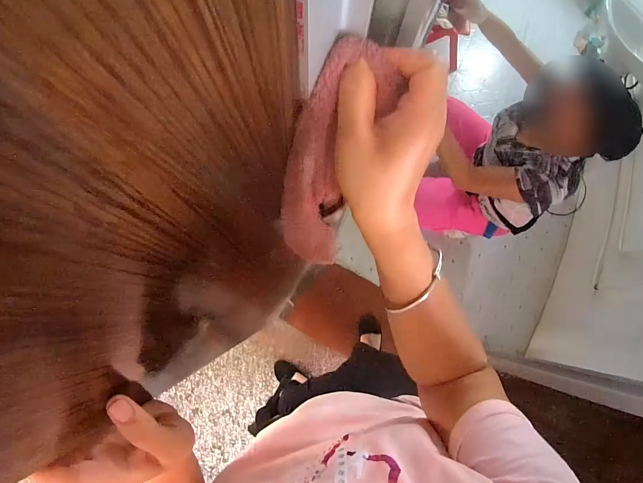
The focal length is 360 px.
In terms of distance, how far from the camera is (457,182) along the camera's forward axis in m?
1.164

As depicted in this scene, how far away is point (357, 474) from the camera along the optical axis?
230mm

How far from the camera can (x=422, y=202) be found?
128.1cm

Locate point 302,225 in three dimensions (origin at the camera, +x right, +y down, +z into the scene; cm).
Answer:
(-1.5, -1.3, 29.0)

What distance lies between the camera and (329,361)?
4.723 ft

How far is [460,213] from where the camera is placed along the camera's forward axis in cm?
124.9

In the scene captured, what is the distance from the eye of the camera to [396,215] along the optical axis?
0.789 ft

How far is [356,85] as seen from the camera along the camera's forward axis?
0.648 ft

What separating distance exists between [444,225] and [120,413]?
1313mm

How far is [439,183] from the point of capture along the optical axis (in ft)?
3.950

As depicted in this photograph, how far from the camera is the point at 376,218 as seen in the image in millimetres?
239

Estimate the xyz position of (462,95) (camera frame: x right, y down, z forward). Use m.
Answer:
(0.722, -0.750, 1.648)

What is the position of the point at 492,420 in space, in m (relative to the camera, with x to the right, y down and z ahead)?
(0.137, 0.136, 0.236)
